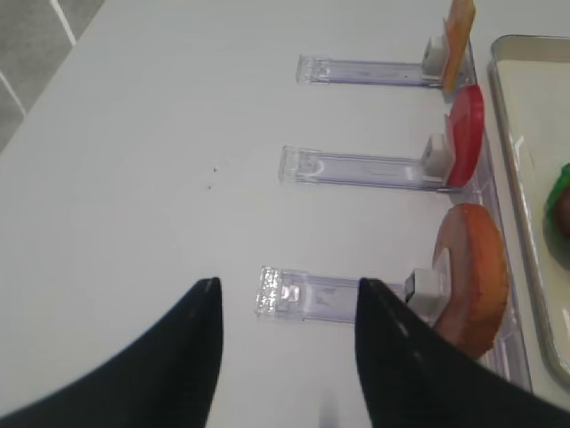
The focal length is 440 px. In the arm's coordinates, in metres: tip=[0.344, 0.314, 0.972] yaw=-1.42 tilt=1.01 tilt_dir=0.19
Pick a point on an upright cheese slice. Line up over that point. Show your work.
Upright cheese slice: at (459, 27)
Going straight down, the gripper lands at: (307, 422)
Gap right in the picture ≈ 0.153 m
Gap up in the picture ≈ 0.314 m
Picture right, in the arm's axes = (cos(yaw), sin(yaw)) = (cos(-1.42), sin(-1.42)) = (0.150, -0.989)
Picture up, in the arm's axes = (-sin(yaw), cos(yaw)) = (0.989, 0.150)
Move = gap right · picture right + gap up · picture up = 0.153 · (0.150, -0.989) + 0.314 · (0.989, 0.150) = (0.333, -0.104) m
Goal = tip + move = (0.344, 0.314) + (0.333, -0.104) = (0.677, 0.210) m
Distance to move = √(0.333² + (-0.104)²) = 0.349 m
Lined up before the move (within 0.02 m)? 0.349 ≥ 0.02, so no
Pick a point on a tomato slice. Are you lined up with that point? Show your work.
Tomato slice: at (466, 133)
Going straight down, the gripper lands at: (307, 422)
Gap right in the picture ≈ 0.130 m
Gap up in the picture ≈ 0.187 m
Picture right, in the arm's axes = (cos(yaw), sin(yaw)) = (cos(-1.42), sin(-1.42)) = (0.150, -0.989)
Picture up, in the arm's axes = (-sin(yaw), cos(yaw)) = (0.989, 0.150)
Move = gap right · picture right + gap up · picture up = 0.130 · (0.150, -0.989) + 0.187 · (0.989, 0.150) = (0.204, -0.101) m
Goal = tip + move = (0.344, 0.314) + (0.204, -0.101) = (0.548, 0.213) m
Distance to move = √(0.204² + (-0.101)²) = 0.228 m
Lined up (within 0.02 m)? 0.228 ≥ 0.02, so no
